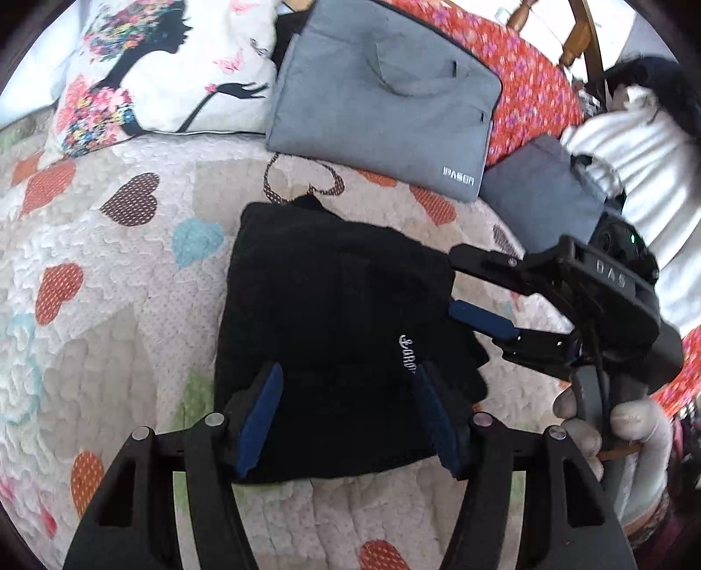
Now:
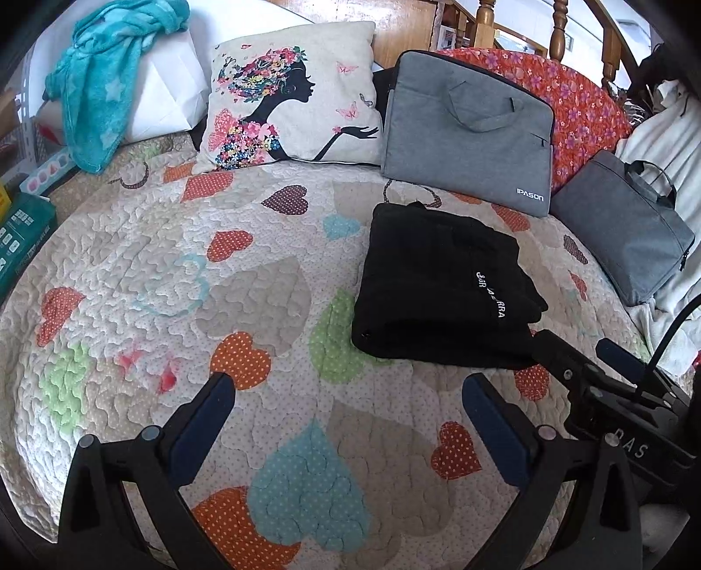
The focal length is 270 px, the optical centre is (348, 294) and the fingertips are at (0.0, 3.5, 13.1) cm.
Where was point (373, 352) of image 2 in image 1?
[252, 474]
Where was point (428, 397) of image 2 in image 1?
[339, 523]
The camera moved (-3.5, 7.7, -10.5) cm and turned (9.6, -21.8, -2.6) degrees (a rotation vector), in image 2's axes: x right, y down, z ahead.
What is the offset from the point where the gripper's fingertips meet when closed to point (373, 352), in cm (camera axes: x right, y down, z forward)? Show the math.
Same point in image 1: (252, 474)
Lens distortion: too large to triangulate
Depth by eye ≈ 22.1 cm
Right of the camera = (x - centre x) · depth / focal length = (373 - 348) · 22.1 / 270 = 2.0 cm
Down from the camera = (y - centre y) · depth / focal length = (352 - 294) · 22.1 / 270 = 4.7 cm
Offset = (right, down, depth) - fingertips = (2.0, 4.7, 22.1) - (0.0, 3.5, 13.1) = (2.0, 1.2, 9.0) cm
Between the fingers? no
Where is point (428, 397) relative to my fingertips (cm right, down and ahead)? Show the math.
Same point in image 1: (339, 523)
Lens distortion: too large to triangulate
Depth by eye ≈ 19.7 cm
Right of the camera ≈ 6.4 cm
Down from the camera ≈ 8.2 cm
Offset = (right, down, depth) - fingertips = (6.4, 8.2, 19.7) - (0.0, 3.5, 13.1) = (6.4, 4.7, 6.6) cm
Between the fingers? no
